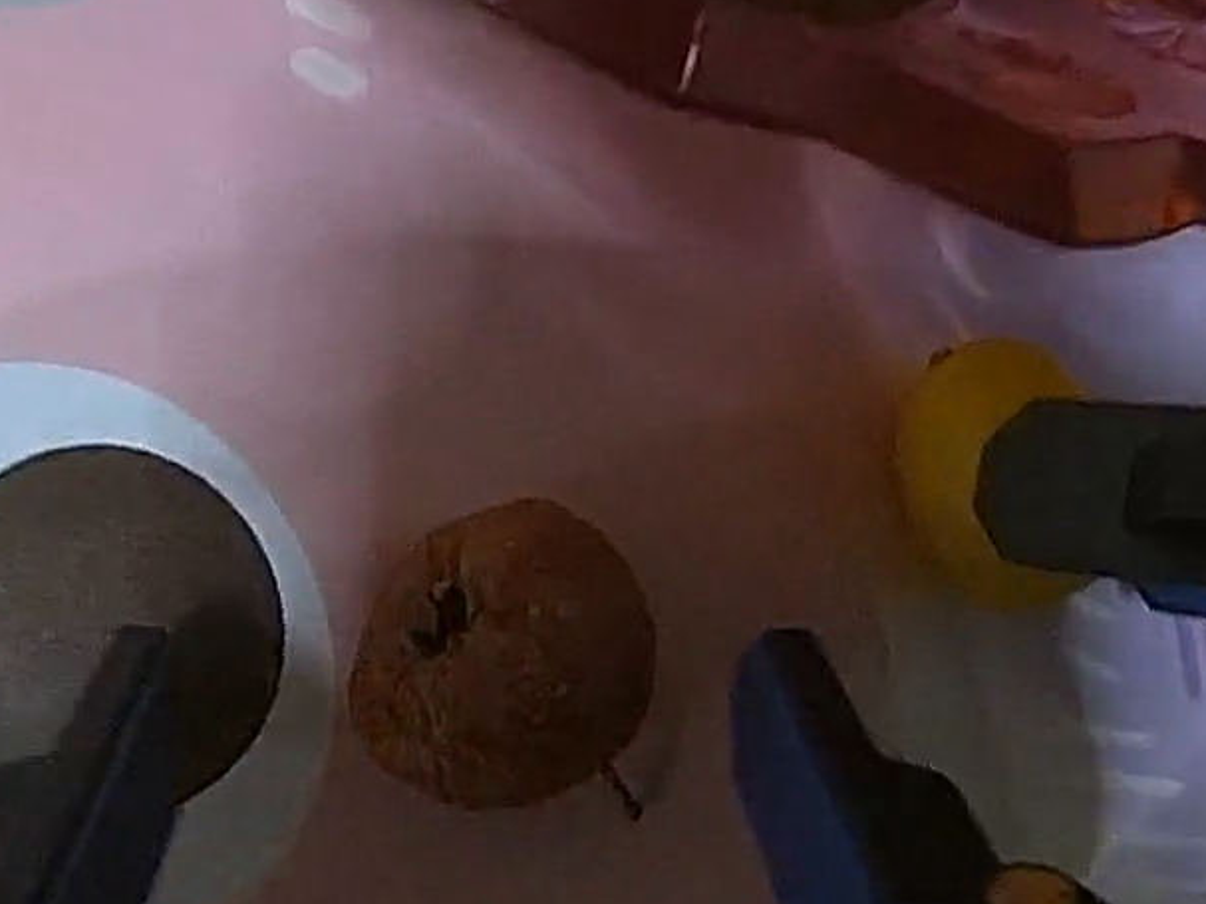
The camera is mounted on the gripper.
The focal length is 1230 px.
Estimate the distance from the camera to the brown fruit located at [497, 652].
0.117 m
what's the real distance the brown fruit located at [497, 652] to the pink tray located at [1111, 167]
0.073 m
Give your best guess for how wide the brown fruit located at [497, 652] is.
0.032 m
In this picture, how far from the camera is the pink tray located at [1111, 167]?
0.094 m
